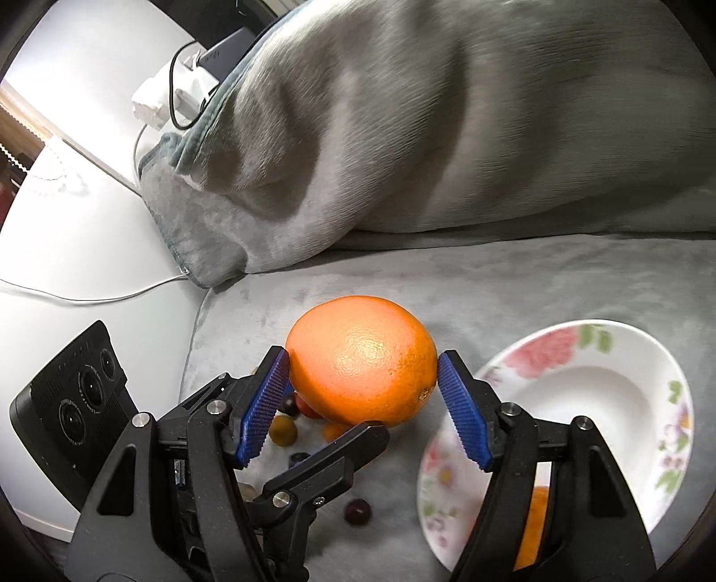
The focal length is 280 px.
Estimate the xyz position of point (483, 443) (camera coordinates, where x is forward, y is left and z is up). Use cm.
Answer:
(6.4, -3.6, -4.6)

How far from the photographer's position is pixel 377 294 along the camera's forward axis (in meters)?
0.238

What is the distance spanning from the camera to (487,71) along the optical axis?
8.3cm

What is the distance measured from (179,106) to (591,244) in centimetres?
36.3

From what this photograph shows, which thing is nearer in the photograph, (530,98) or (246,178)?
(530,98)

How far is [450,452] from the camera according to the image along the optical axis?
0.441 ft

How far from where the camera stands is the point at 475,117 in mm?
108

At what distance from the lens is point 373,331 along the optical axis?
0.377ft

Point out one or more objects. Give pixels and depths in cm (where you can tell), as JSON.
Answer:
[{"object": "large orange", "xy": [362, 358], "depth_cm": 11.0}, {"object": "bunched grey blanket", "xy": [448, 134], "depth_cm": 12.4}, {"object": "dark grape", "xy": [358, 511], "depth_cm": 14.9}, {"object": "orange fruit", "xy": [532, 528]}, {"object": "white flowered plate", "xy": [582, 402], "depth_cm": 11.6}, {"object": "white table", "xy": [89, 251]}]

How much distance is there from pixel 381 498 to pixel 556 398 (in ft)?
0.465

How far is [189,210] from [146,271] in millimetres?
147

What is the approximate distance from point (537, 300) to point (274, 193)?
0.723ft

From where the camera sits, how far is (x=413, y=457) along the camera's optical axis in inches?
6.48

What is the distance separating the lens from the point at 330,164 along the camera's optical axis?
17.1 cm

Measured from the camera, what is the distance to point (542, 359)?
130 millimetres

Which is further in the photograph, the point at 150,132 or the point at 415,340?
the point at 150,132

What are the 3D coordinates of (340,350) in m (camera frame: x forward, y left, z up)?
(0.114, 0.008, -0.029)

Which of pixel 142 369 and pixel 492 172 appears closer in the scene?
pixel 492 172
